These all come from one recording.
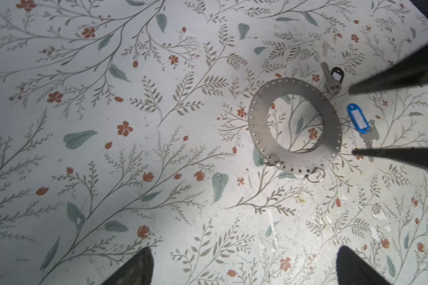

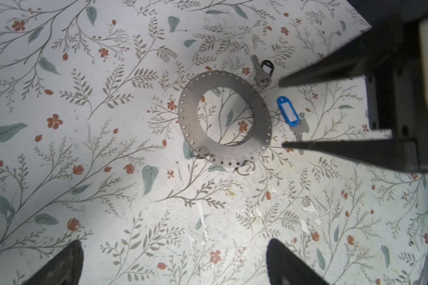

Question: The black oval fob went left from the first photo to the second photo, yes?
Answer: Yes.

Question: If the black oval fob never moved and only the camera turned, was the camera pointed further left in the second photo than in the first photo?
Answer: No.

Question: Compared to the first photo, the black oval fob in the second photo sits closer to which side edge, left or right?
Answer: Left.

